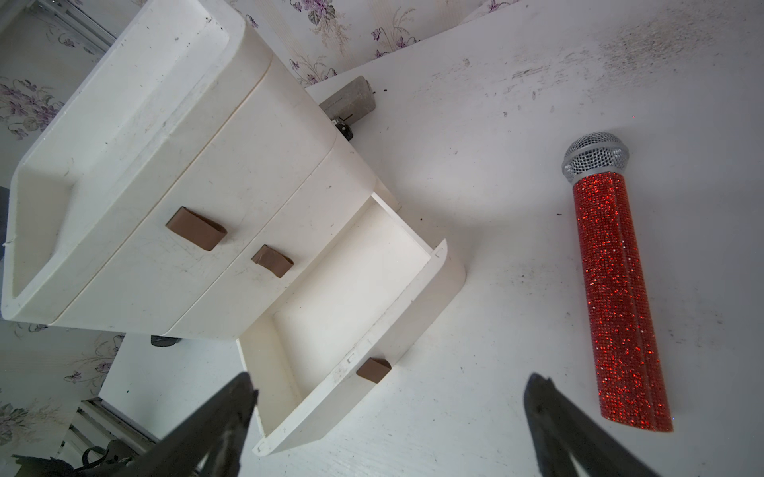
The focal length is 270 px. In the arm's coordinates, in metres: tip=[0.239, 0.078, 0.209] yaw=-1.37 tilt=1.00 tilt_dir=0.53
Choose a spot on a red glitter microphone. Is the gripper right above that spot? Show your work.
Red glitter microphone: pixel (630, 378)
Going straight down, the gripper lands at: (481, 384)
Offset right in the image ≈ 0.107 m
Offset up in the image ≈ 0.006 m
Image right, in the arm's axes = (cos(yaw), sin(yaw)) = (cos(-1.37), sin(-1.37)) = (0.199, -0.980)
Image up, in the arm's axes = (-sin(yaw), cos(yaw)) = (0.980, 0.199)
Move = offset right * image right + offset up * image up = 0.107 * (0.199, -0.980) + 0.006 * (0.980, 0.199) = (0.027, -0.104) m
Target = tip + move = (0.239, 0.078) + (0.027, -0.104) = (0.266, -0.026) m
Distance to move = sqrt(0.027^2 + (-0.104)^2) = 0.107 m
Lined up (within 0.02 m)? 0.107 >= 0.02, so no
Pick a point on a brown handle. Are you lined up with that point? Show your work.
Brown handle: pixel (194, 227)
Going straight down, the gripper lands at: (481, 384)
Offset right in the image ≈ -0.174 m
Offset up in the image ≈ 0.105 m
Image right, in the arm's axes = (cos(yaw), sin(yaw)) = (cos(-1.37), sin(-1.37)) = (0.199, -0.980)
Image up, in the arm's axes = (-sin(yaw), cos(yaw)) = (0.980, 0.199)
Move = offset right * image right + offset up * image up = -0.174 * (0.199, -0.980) + 0.105 * (0.980, 0.199) = (0.068, 0.191) m
Target = tip + move = (0.239, 0.078) + (0.068, 0.191) = (0.307, 0.269) m
Distance to move = sqrt(0.068^2 + 0.191^2) = 0.203 m
Lined up (within 0.02 m)? 0.203 >= 0.02, so no
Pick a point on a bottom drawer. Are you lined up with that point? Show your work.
Bottom drawer: pixel (354, 312)
Going straight down, the gripper lands at: (481, 384)
Offset right in the image ≈ -0.146 m
Offset up in the image ≈ 0.077 m
Image right, in the arm's axes = (cos(yaw), sin(yaw)) = (cos(-1.37), sin(-1.37)) = (0.199, -0.980)
Image up, in the arm's axes = (-sin(yaw), cos(yaw)) = (0.980, 0.199)
Move = offset right * image right + offset up * image up = -0.146 * (0.199, -0.980) + 0.077 * (0.980, 0.199) = (0.046, 0.158) m
Target = tip + move = (0.239, 0.078) + (0.046, 0.158) = (0.285, 0.236) m
Distance to move = sqrt(0.046^2 + 0.158^2) = 0.165 m
Lined up (within 0.02 m)? 0.165 >= 0.02, so no
